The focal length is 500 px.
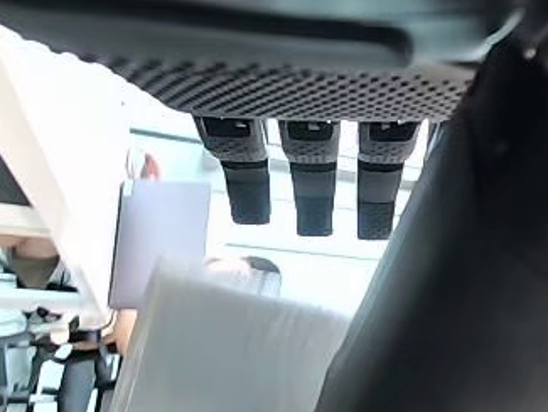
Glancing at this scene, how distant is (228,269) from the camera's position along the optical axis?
15.8 cm

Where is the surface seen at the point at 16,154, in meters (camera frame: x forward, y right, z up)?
(0.516, -0.234, 0.045)

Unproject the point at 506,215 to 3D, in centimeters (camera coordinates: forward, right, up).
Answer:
(4.6, 2.2, -0.1)

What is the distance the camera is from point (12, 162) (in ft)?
1.74

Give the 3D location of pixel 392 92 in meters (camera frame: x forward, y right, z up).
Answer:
(0.077, 0.018, 0.017)

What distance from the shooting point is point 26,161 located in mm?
526

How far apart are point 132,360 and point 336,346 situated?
5.8 centimetres

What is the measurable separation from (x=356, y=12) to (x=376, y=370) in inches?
1.51

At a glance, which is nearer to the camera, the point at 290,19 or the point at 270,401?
the point at 290,19

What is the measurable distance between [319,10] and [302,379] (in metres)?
0.11

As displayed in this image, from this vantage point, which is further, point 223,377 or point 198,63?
point 223,377

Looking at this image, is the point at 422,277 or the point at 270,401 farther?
the point at 270,401

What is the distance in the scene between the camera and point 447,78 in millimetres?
69

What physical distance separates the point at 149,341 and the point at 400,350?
10.3cm

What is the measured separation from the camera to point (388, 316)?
5.6 cm

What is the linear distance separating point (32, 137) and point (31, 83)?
0.166 ft

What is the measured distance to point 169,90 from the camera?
0.09 m

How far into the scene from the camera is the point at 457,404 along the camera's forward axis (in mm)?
51

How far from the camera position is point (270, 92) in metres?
0.08

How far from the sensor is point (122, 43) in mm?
59

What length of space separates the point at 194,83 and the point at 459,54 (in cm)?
4.3
